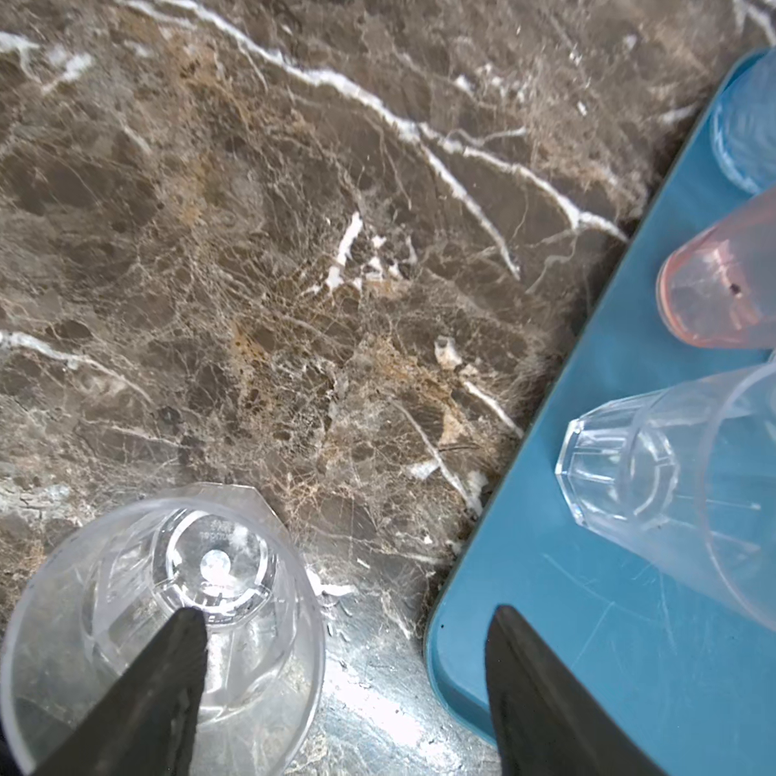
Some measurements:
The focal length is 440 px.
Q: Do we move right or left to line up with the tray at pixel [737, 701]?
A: Easy: right.
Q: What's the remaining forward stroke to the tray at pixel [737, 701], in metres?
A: 0.073 metres from the fingertips.
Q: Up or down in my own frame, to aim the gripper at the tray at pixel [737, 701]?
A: Shift down.
